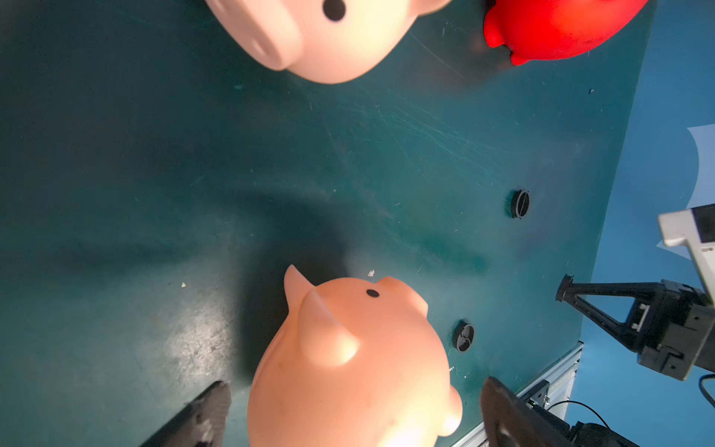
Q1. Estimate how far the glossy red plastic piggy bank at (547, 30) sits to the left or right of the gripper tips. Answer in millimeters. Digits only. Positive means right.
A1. 144

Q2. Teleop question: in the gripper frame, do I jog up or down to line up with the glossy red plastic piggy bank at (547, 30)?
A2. up

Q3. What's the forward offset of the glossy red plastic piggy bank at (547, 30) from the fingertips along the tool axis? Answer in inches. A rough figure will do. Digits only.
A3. 7

